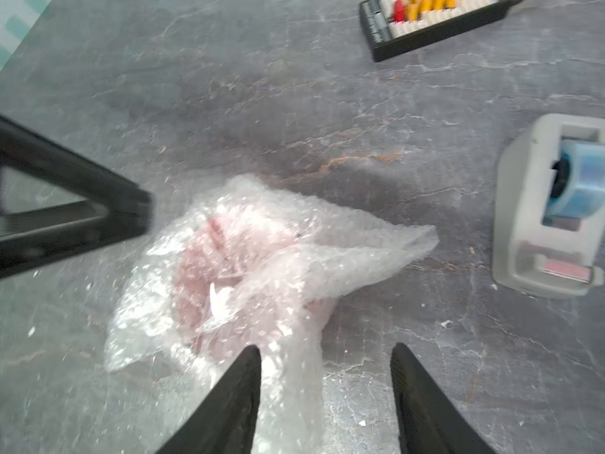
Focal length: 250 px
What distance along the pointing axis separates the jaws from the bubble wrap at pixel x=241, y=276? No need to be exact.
6 centimeters.
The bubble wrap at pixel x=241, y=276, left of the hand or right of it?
Going by the photo, left.
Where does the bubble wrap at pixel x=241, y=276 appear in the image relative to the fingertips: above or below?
In the image, the bubble wrap at pixel x=241, y=276 is above the fingertips.
